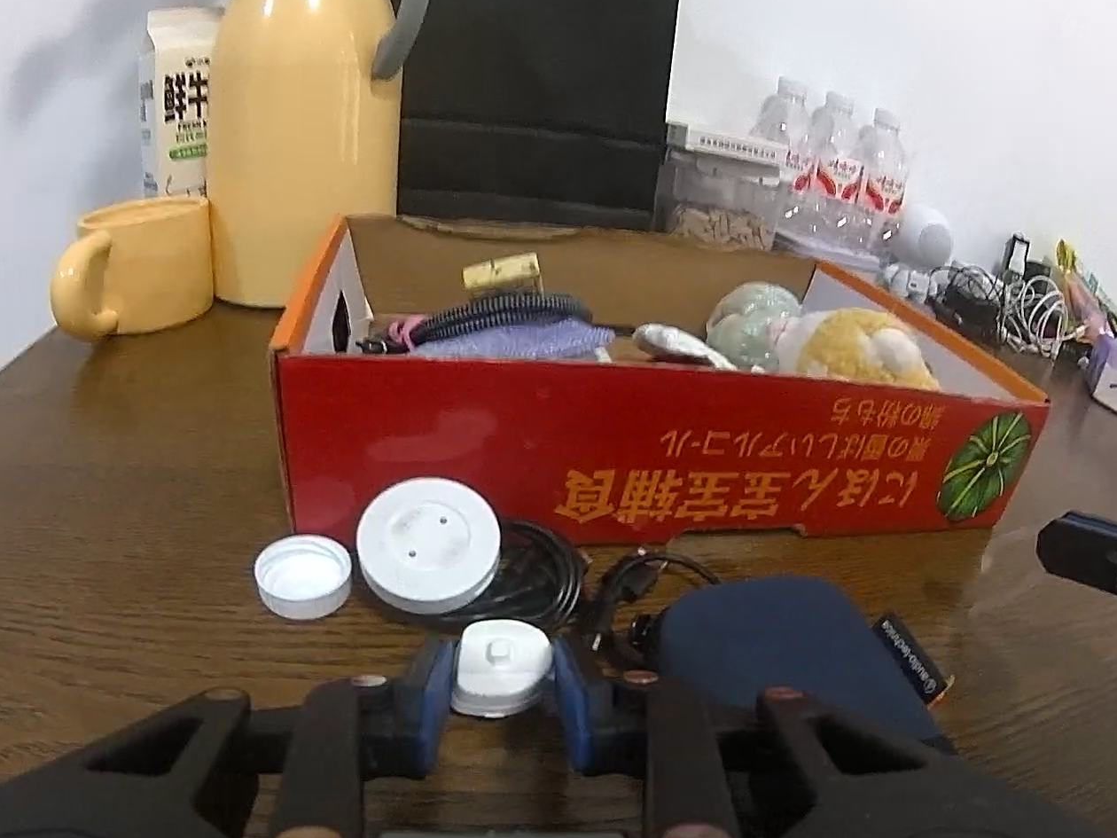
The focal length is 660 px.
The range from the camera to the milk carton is 408 mm.
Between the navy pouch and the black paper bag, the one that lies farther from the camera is the black paper bag.
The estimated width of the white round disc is 41 mm.
